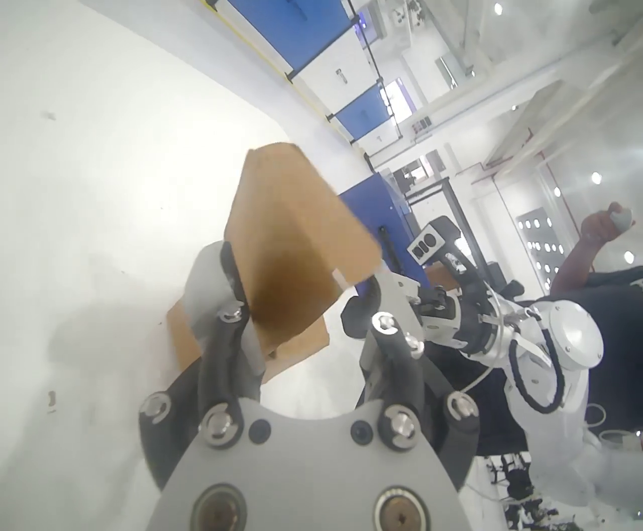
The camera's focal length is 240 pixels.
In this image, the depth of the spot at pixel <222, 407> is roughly 0.06 m.
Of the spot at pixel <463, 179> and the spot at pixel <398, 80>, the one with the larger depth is the spot at pixel <463, 179>.
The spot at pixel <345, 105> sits 4.19 m from the camera.
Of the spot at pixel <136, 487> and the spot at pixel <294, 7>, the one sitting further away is the spot at pixel <294, 7>.
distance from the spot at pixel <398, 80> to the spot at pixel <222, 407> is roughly 7.01 m
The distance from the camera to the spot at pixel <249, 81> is 2.24 m.
